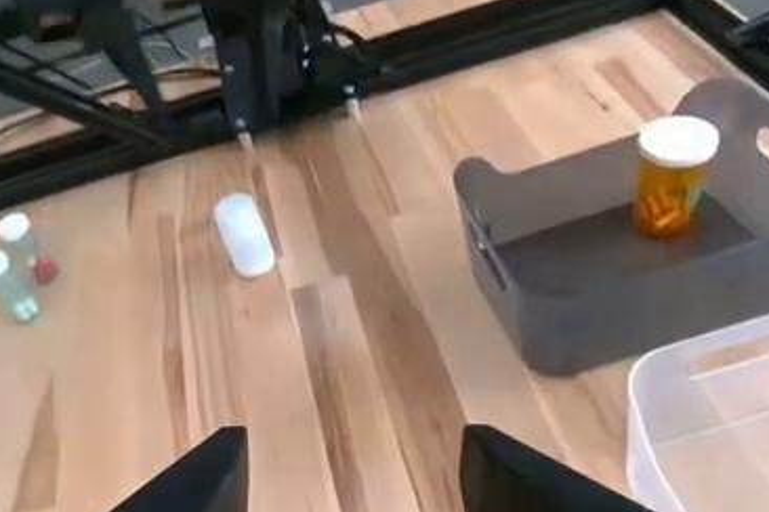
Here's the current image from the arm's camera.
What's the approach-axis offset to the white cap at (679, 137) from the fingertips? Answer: 35.2 centimeters
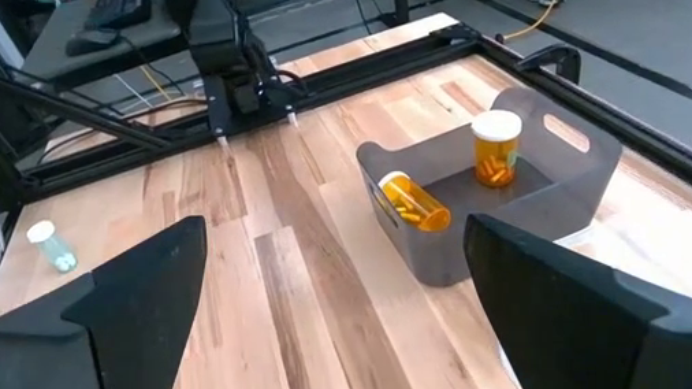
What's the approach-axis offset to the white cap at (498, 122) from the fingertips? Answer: 32.7 centimeters
